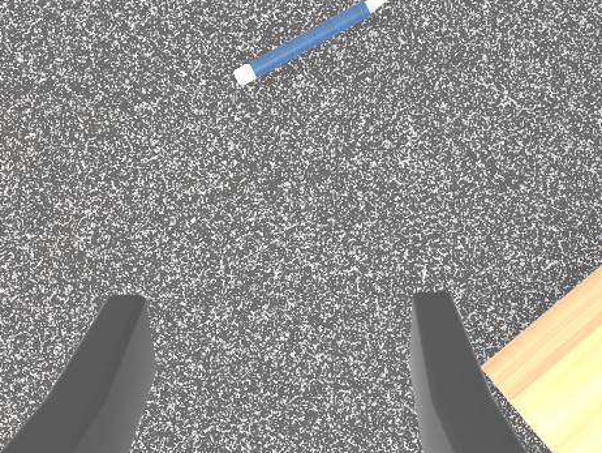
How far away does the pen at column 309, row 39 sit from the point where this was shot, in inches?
12.9
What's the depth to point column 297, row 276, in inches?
13.4
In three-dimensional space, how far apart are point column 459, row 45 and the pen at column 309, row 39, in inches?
2.9
